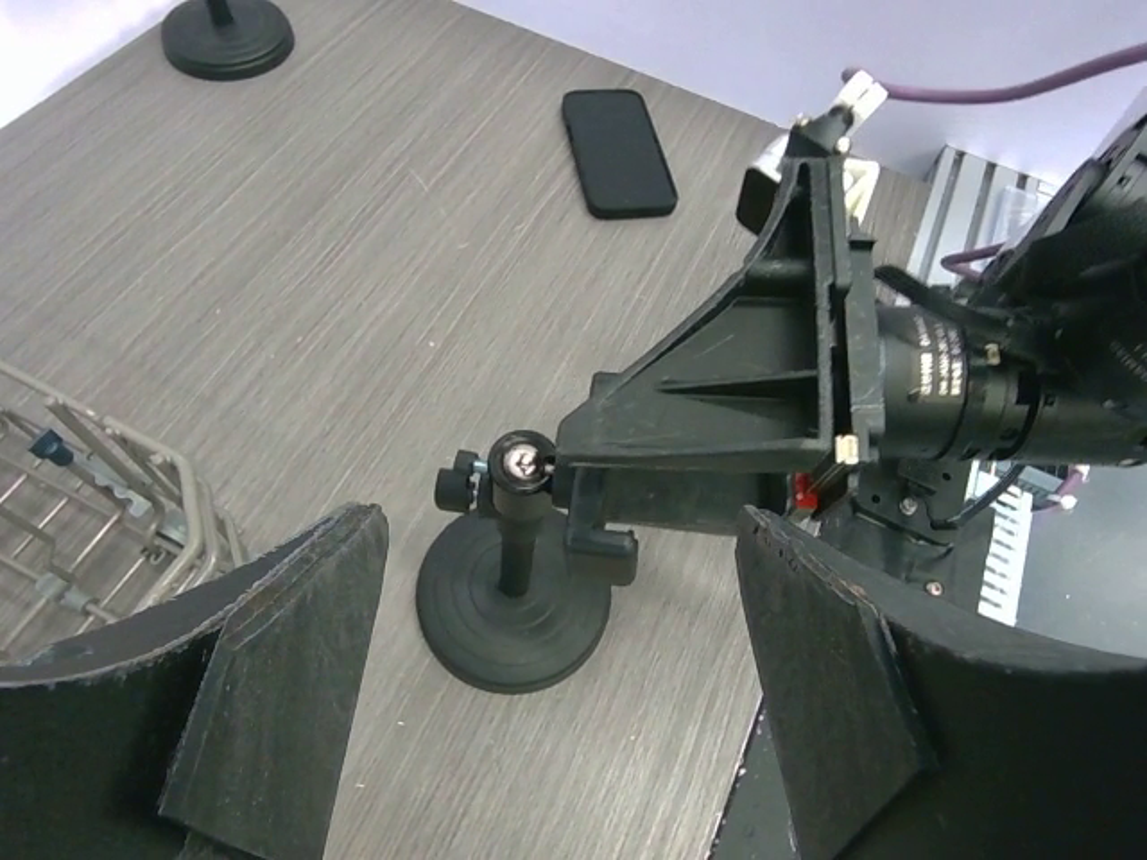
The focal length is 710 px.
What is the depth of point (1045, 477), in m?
0.476
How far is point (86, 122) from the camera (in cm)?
56.9
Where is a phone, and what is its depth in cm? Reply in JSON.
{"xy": [619, 156], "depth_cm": 59.1}
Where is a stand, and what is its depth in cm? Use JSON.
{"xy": [217, 40], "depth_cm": 61.3}
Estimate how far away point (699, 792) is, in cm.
36.8
